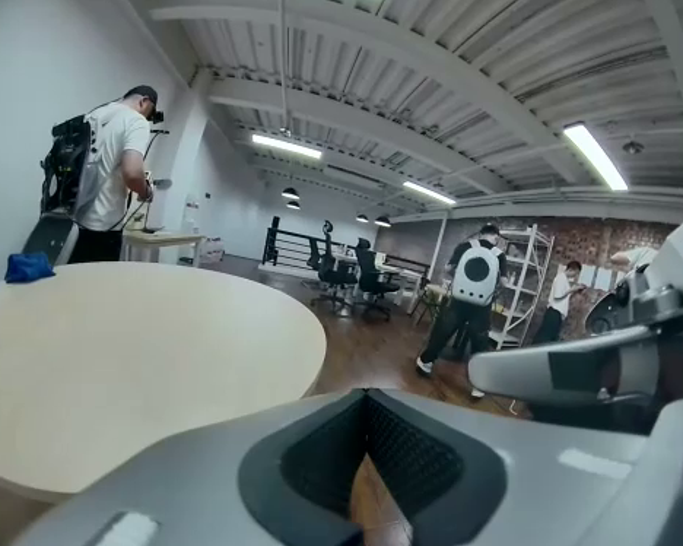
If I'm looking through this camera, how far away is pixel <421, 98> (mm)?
Roughly 2115 mm.
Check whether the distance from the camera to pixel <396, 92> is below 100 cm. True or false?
False.
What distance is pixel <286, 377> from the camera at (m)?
Roughly 0.345 m.
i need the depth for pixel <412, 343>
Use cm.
Roughly 241.2 cm.
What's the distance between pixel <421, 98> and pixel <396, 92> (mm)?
Roughly 298 mm.
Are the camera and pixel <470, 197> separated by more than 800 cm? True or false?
False.
